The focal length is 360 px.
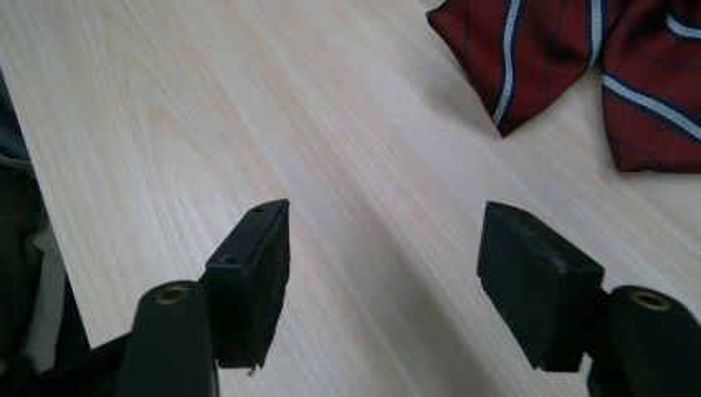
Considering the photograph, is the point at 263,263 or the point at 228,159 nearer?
the point at 263,263

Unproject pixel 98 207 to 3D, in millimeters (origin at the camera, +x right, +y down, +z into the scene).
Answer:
(-124, 5, 175)

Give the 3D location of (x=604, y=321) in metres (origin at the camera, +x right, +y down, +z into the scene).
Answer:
(0.046, 0.022, 0.065)

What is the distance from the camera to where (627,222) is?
0.140 meters

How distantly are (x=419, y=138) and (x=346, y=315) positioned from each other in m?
0.083

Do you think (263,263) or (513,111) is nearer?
(263,263)

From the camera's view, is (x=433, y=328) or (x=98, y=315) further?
(x=98, y=315)

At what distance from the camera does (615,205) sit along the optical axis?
5.60 inches

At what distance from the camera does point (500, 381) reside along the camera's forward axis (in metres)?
0.129

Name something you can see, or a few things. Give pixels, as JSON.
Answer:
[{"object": "striped bow tie", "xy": [579, 65]}]

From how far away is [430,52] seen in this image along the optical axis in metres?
0.176

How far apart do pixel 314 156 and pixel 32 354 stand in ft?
0.711

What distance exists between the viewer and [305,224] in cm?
15.8

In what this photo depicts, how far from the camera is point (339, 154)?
0.545 feet

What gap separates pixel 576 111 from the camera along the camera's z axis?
156 millimetres

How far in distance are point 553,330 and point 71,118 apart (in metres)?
0.240

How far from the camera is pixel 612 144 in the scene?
5.69 inches

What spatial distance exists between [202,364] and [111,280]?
0.142 m
